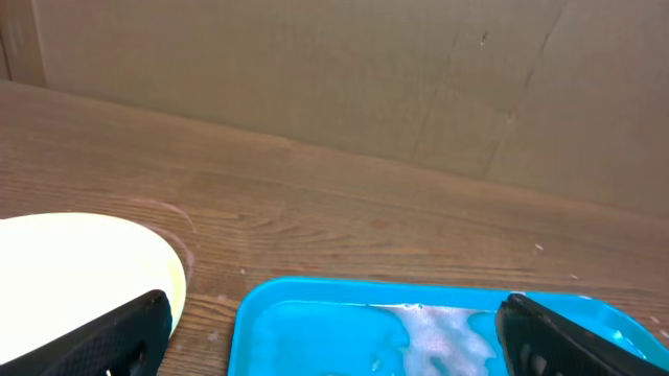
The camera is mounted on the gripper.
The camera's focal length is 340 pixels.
the tray located at (252, 314) camera range: 10.7 inches
camera range to the point at (260, 214): 15.9 inches
camera range to the point at (291, 106): 23.5 inches
